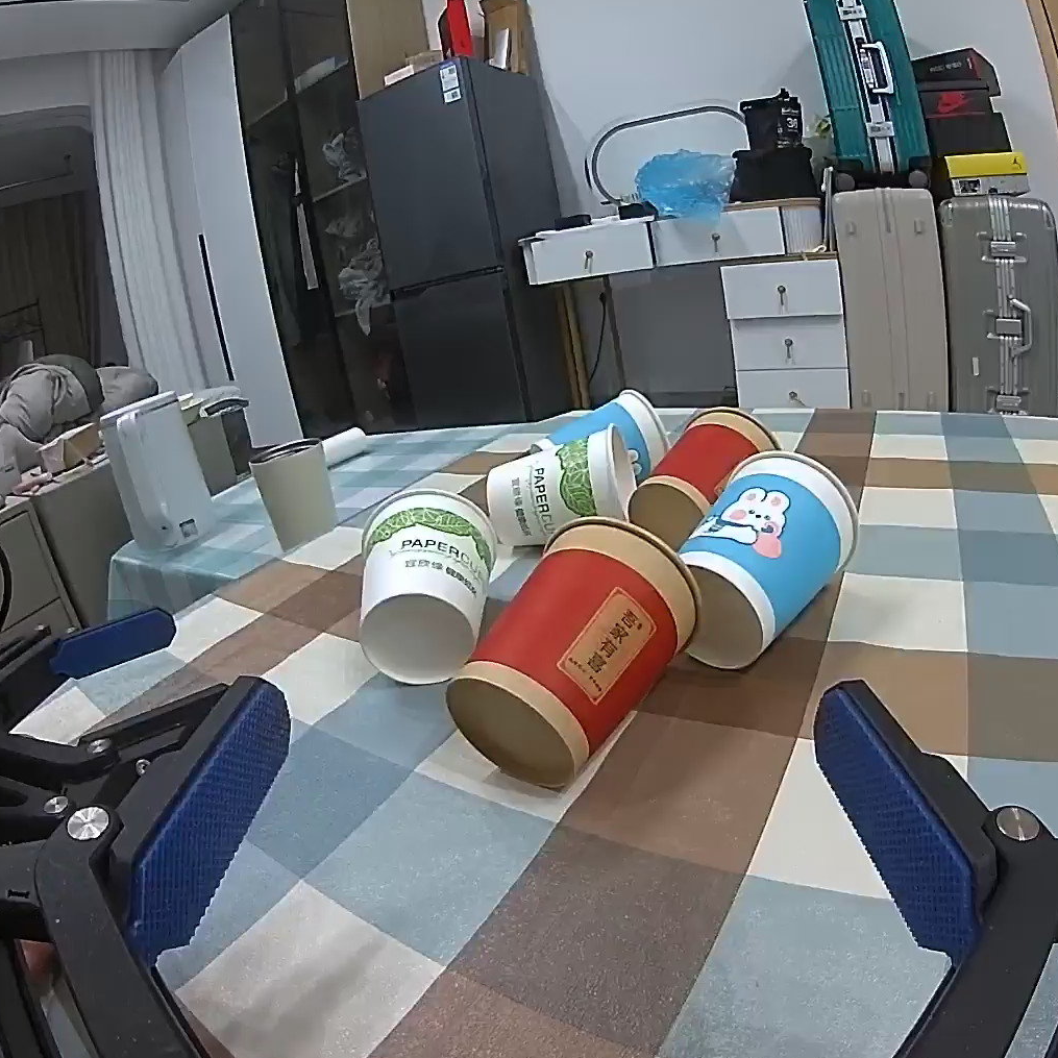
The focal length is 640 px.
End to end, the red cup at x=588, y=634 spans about 105mm.
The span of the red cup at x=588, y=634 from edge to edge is 60mm.
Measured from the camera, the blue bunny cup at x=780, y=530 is 259mm away.
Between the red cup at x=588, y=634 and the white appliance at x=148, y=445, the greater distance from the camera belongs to the white appliance.
